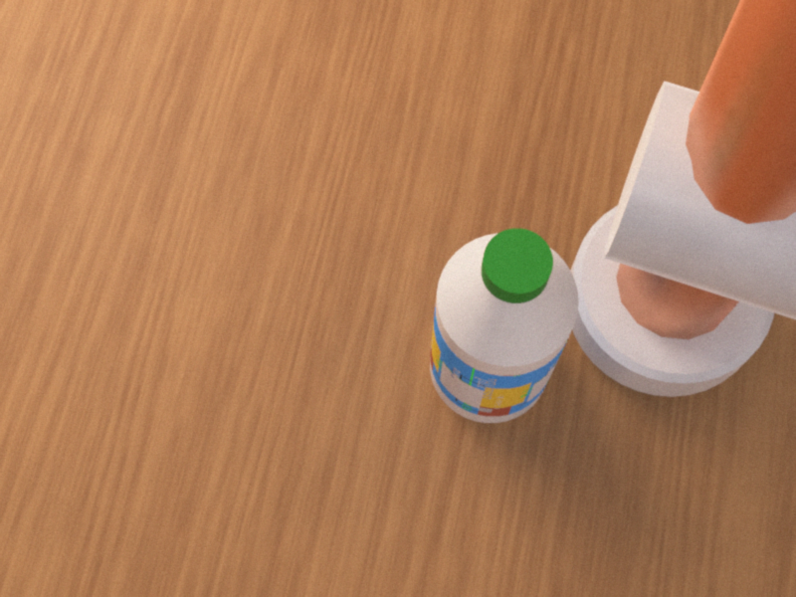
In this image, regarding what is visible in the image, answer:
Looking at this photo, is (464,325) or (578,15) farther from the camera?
(578,15)

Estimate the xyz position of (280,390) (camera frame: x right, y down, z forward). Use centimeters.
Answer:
(-6.5, 5.1, 63.4)

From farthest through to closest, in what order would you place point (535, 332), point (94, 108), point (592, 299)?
point (94, 108) > point (592, 299) > point (535, 332)

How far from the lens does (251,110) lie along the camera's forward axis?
69.3cm

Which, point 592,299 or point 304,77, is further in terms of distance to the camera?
point 304,77

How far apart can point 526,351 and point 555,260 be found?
46 mm

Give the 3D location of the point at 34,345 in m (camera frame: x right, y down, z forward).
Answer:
(-0.203, 0.026, 0.642)

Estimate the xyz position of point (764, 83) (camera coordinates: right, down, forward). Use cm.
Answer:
(13.4, -7.9, 42.0)

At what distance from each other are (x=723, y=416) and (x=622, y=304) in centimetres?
8.6

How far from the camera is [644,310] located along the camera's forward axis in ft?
1.95

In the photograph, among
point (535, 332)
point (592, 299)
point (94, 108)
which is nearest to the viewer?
point (535, 332)

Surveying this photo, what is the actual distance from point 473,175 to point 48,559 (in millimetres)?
318

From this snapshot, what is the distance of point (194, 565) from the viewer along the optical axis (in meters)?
0.60

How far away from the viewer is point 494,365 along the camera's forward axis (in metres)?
0.53

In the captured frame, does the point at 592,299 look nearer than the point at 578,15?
Yes

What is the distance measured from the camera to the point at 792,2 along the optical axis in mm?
390

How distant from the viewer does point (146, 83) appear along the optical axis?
27.51 inches

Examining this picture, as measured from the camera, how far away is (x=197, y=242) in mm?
664

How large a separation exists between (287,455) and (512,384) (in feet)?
0.46

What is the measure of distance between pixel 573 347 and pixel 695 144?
0.633ft

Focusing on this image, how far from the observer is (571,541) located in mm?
607

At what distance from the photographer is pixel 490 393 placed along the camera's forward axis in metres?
0.57

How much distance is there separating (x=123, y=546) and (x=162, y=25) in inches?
12.53
